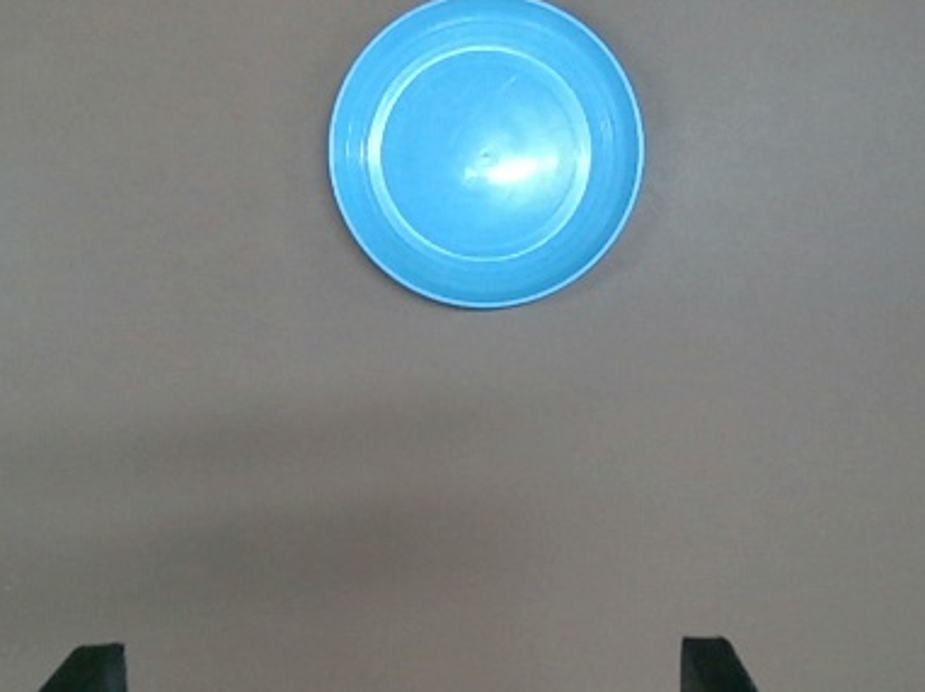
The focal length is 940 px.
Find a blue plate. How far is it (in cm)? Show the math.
Position in the image: (485, 119)
Opposite edges: (375, 38), (597, 261)
Apparent size = √((597 − 375)² + (261 − 38)²) = 315 px
True size ≈ 19.8 cm
Depth = focal length × true size ÷ apparent size = 940 × 19.8 ÷ 315 = 59.1 cm
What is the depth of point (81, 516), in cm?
63.4
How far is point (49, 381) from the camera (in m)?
0.630
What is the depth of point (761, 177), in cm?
60.7
